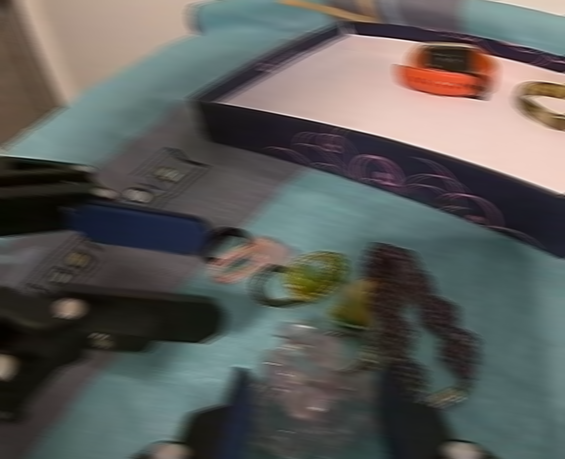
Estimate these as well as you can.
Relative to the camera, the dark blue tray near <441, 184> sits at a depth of 16.6 cm.
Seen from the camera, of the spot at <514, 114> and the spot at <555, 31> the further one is the spot at <555, 31>.
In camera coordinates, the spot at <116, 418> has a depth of 13.4 cm.
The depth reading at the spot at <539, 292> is 13.3 cm.
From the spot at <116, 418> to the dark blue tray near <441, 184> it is 16.7 cm.
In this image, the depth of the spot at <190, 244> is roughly 16.8 cm.
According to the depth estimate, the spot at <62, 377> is 15.4 cm from the camera.
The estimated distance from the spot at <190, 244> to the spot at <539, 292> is 14.5 cm.
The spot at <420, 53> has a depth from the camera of 28.0 cm.
